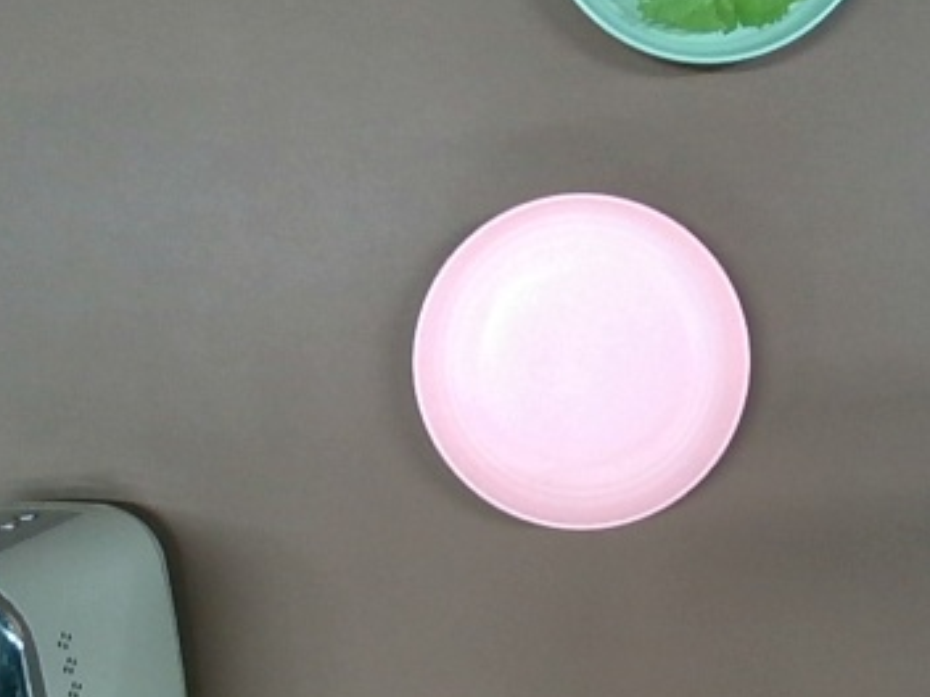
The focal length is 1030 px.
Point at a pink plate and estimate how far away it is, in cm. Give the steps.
Location: (582, 357)
Endpoints: (413, 361), (751, 361)
Apparent span = 751 - 413 = 338 px
Real span ≈ 20.3 cm
Distance = focal length * real span / apparent span = 1030 * 20.3 / 338 = 61.9 cm
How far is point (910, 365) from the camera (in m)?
0.629
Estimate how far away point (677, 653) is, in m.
0.655
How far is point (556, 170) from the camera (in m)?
0.616
